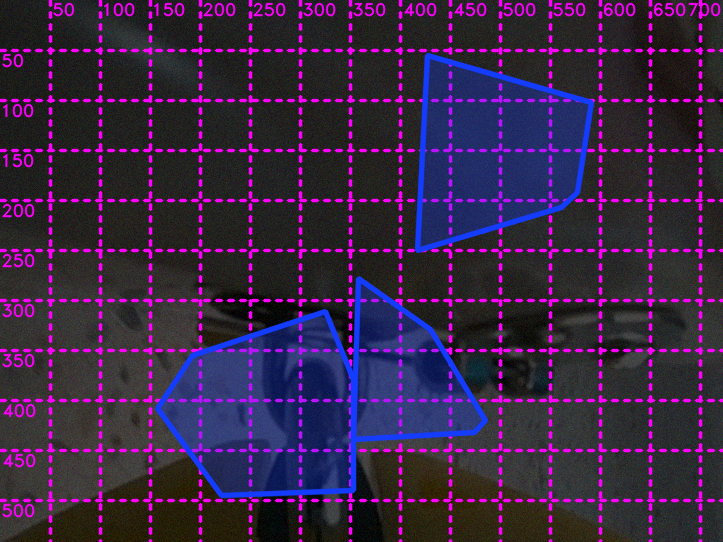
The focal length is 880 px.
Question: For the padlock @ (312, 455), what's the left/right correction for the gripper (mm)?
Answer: 1 mm left.

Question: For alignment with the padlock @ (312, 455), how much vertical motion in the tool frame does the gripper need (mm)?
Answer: 21 mm up.

